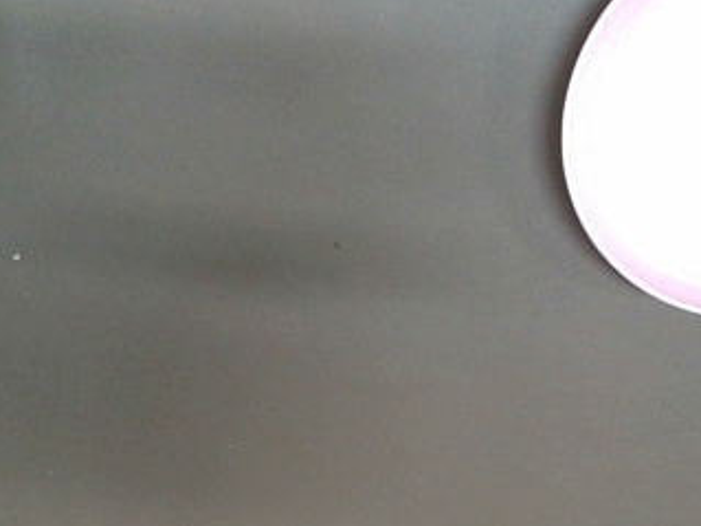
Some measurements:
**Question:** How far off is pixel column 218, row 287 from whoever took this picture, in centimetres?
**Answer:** 49.2

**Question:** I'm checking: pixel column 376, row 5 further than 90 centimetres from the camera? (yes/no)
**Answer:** no

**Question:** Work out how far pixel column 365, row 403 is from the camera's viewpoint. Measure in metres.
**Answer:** 0.502

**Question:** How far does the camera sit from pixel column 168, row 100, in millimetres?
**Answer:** 463

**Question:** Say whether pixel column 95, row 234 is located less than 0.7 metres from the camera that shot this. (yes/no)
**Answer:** yes

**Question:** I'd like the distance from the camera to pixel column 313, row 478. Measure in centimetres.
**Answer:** 52.3

